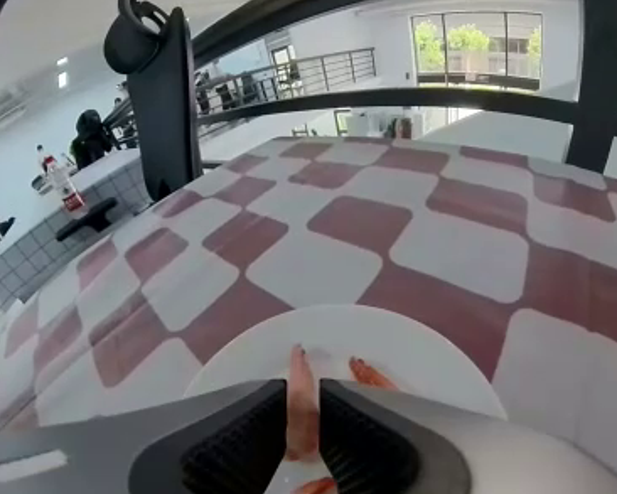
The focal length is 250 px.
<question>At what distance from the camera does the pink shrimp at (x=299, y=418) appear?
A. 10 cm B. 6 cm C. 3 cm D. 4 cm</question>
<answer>A</answer>
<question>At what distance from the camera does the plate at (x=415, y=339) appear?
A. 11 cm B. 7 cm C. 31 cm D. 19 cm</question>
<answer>A</answer>
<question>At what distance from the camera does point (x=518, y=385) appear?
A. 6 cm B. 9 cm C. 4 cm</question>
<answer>B</answer>
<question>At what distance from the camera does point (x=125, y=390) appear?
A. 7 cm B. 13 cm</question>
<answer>B</answer>
